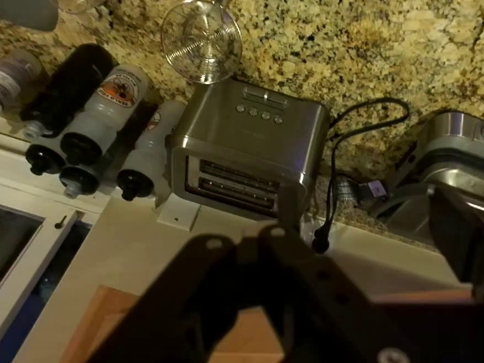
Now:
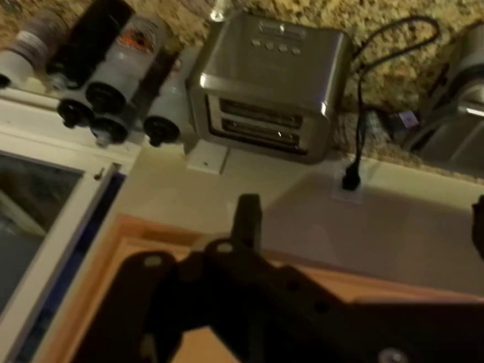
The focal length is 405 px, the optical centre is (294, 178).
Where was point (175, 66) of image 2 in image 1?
[153, 119]
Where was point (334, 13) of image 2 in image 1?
[315, 87]
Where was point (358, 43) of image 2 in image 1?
[334, 115]
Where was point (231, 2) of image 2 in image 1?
[218, 66]
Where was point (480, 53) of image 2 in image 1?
[445, 139]
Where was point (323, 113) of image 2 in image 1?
[301, 182]
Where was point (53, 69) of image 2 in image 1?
[29, 117]
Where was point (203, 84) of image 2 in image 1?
[185, 145]
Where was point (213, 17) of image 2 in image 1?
[201, 80]
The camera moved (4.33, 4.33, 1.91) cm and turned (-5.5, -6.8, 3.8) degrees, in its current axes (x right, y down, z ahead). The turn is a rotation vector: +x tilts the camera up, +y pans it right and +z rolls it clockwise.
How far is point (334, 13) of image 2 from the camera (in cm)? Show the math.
Same point in image 1: (315, 87)
Lens distortion: small
Without the rotation = (315, 87) rotated by (5.5, 6.8, -3.8) degrees = (357, 41)
Parallax in y = 41 - 13 = 28 px
Pixels from centre = 41 - 178 = -137 px
Depth = (focal length * move down - pixels from centre * move ahead) / parallax = (405 * 4.33 - (-137) * 1.91) / 28 = (1753.65 - (-261.67)) / 28 = 2015.32 / 28 = 72.0 cm
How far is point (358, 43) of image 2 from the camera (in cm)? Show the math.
Same point in image 1: (334, 115)
Lens distortion: small
Without the rotation = (334, 115) rotated by (5.5, 6.8, -3.8) degrees = (379, 69)
Parallax in y = 69 - 43 = 26 px
Pixels from centre = 69 - 178 = -109 px
Depth = (focal length * move down - pixels from centre * move ahead) / parallax = (405 * 4.33 - (-109) * 1.91) / 26 = (1753.65 - (-208.19)) / 26 = 1961.84 / 26 = 75.5 cm
